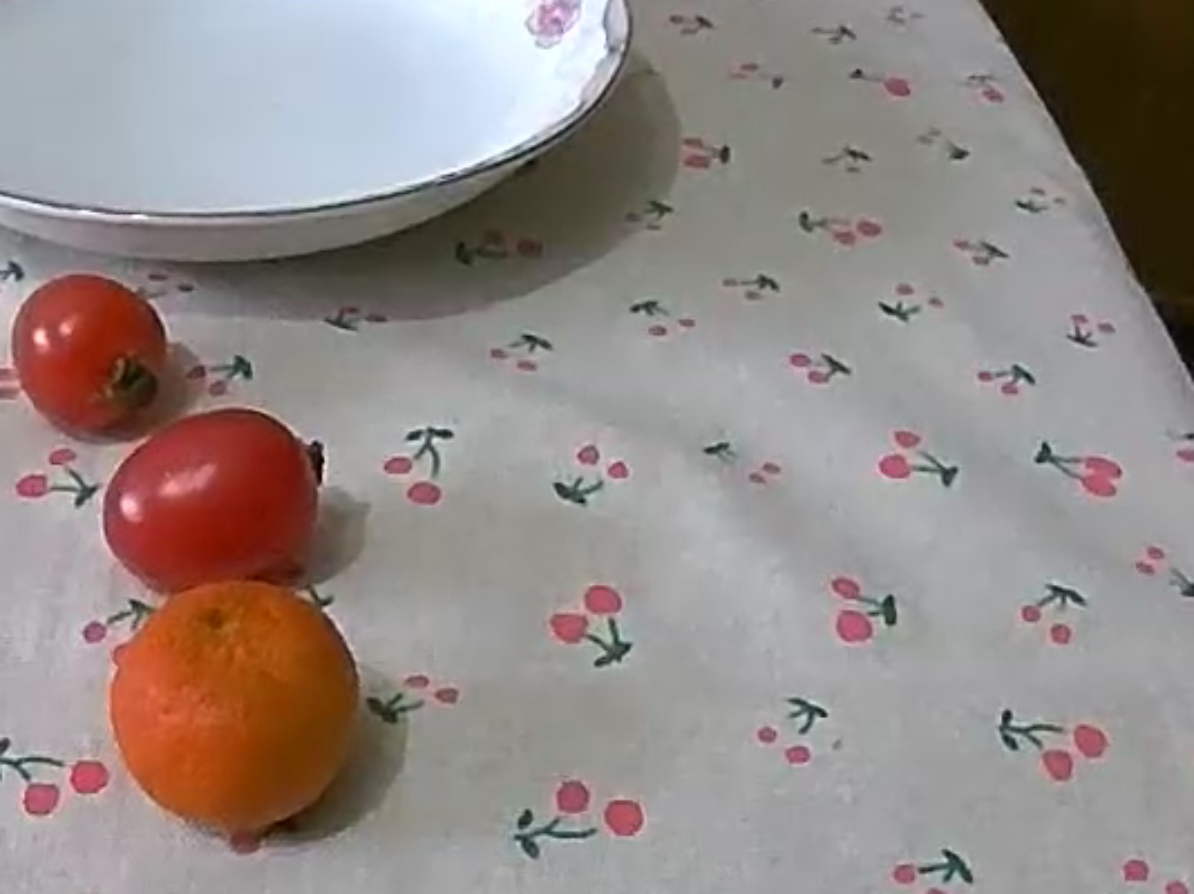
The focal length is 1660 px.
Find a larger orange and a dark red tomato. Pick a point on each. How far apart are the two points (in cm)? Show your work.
Larger orange: at (238, 682), depth: about 22.7 cm
Dark red tomato: at (213, 501), depth: about 26.0 cm
Offset in the image plane: about 2.7 cm
Depth offset = 26.0 - 22.7 = 3.3 cm
Total distance = sqrt(offset in the image plane^2 + depth offset^2) = sqrt(2.7^2 + 3.3^2) = 4.3 cm
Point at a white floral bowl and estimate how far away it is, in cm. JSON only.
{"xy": [224, 56], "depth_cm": 39.1}
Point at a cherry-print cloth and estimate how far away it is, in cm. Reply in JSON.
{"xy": [808, 591], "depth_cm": 27.5}
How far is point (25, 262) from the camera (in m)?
0.335
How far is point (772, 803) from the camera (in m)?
0.244
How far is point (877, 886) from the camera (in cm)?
23.3
